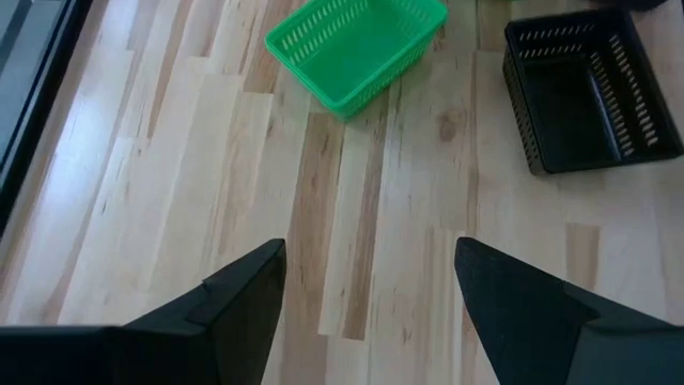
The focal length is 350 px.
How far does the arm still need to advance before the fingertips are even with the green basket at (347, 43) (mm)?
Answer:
about 348 mm
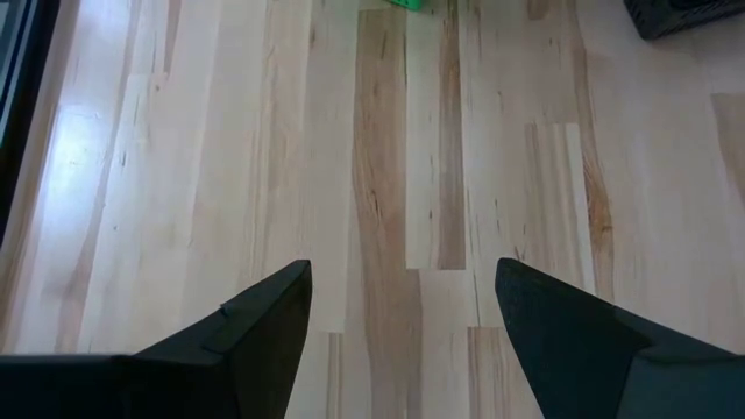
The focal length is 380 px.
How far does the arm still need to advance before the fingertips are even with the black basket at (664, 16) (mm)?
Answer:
about 200 mm
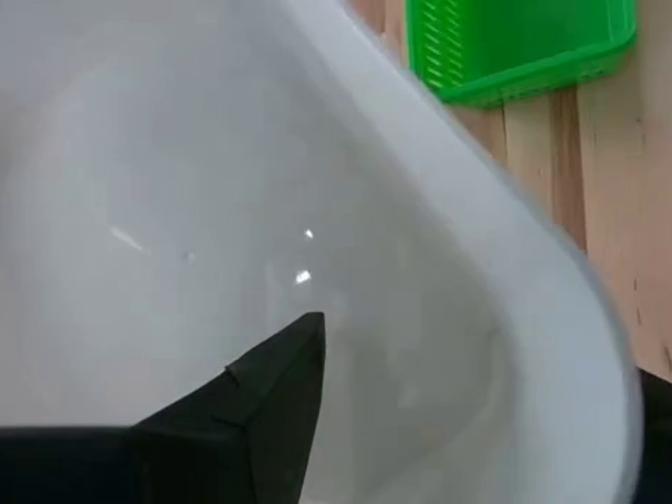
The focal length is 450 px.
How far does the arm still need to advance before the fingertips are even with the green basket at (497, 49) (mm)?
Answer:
about 229 mm
